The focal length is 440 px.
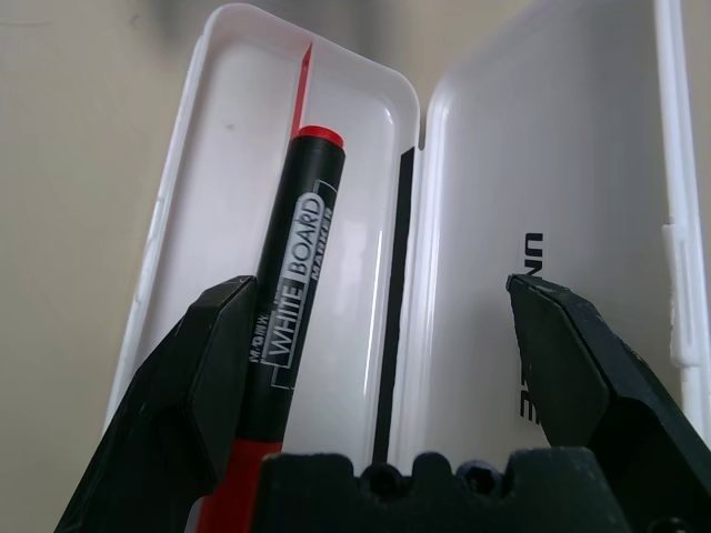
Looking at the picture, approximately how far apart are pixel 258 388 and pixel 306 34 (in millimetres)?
143

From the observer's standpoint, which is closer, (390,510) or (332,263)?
(390,510)

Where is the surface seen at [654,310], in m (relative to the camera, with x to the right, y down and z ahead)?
(0.070, 0.010, 0.099)

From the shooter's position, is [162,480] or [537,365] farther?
[537,365]

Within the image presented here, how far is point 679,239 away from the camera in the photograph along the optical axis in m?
0.094

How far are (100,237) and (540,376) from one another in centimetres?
13.1

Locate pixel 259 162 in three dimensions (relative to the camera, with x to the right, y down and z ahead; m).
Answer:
(-0.032, -0.038, 0.161)

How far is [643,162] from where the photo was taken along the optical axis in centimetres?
10.3

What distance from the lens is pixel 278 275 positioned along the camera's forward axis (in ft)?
0.412

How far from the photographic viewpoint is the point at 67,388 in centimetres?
12.3

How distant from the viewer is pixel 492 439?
0.137 metres

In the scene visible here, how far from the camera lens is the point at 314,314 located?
15.6 cm

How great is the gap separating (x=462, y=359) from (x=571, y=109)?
0.282ft

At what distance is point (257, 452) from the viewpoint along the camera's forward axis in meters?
0.110

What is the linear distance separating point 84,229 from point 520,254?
134 mm

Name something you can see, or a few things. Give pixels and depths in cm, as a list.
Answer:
- lid [554,168]: 12.7 cm
- tray [221,144]: 15.6 cm
- marker [294,257]: 12.8 cm

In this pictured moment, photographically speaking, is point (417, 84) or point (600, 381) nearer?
point (600, 381)

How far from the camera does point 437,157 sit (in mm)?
178
